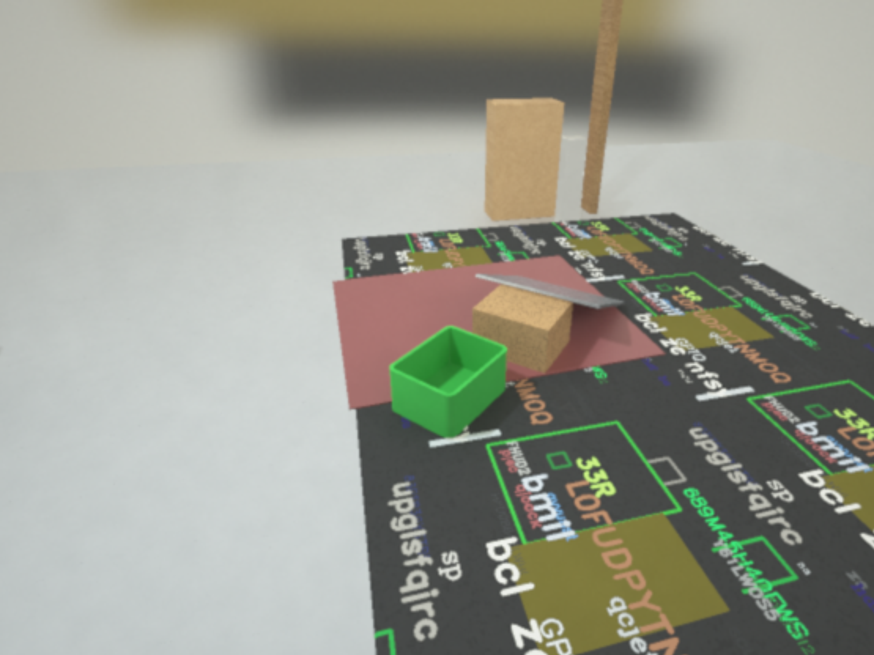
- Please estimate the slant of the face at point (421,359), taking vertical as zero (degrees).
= 1
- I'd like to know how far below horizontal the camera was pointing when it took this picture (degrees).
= 31
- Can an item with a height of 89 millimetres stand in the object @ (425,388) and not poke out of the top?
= No
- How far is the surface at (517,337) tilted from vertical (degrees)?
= 0
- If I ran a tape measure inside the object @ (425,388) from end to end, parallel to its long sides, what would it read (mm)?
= 86
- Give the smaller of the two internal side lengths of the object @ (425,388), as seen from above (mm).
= 66
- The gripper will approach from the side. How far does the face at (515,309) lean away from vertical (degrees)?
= 90
